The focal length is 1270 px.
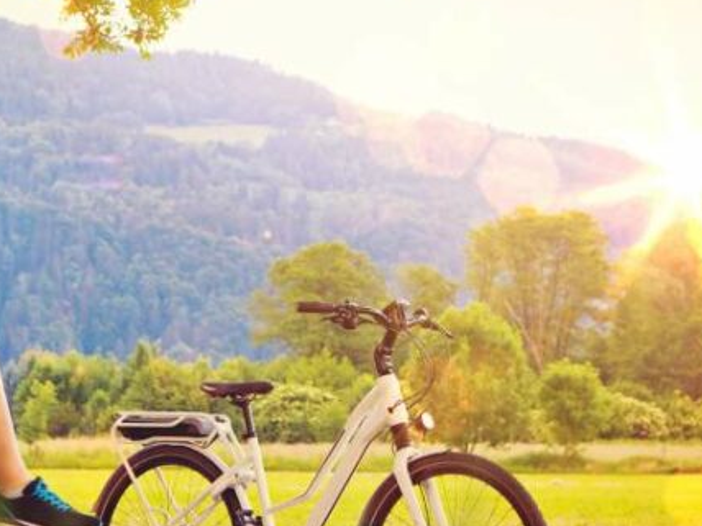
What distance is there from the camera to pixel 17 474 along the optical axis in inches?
174

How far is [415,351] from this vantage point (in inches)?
220

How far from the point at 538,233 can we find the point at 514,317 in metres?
4.31

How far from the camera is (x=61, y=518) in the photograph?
4414mm

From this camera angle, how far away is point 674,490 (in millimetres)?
24442

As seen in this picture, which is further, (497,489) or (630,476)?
(630,476)

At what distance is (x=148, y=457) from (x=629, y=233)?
76368 millimetres

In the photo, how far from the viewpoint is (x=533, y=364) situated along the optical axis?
48.1 metres

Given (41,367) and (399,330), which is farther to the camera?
(41,367)

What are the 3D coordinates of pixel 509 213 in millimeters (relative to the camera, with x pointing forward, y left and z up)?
(51459, -6329, 1982)

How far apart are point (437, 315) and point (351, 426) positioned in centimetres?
3305

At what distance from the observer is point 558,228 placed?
51294 mm

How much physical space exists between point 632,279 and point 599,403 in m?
16.8

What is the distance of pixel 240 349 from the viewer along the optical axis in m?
79.5

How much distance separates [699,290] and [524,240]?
6.93 metres

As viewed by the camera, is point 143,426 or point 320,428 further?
point 320,428

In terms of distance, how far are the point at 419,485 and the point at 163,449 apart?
1.34m

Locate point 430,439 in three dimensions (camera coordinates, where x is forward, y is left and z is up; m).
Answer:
(29.48, -1.82, -4.08)

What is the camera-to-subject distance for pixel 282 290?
46125 mm

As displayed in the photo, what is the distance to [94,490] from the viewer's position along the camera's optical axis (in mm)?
18735

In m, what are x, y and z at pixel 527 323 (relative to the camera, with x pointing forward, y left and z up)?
(48.59, -6.64, -2.29)

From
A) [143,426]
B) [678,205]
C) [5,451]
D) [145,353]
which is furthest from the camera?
[678,205]

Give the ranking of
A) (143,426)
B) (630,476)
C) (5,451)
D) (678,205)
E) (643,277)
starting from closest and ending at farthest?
(5,451) < (143,426) < (630,476) < (643,277) < (678,205)
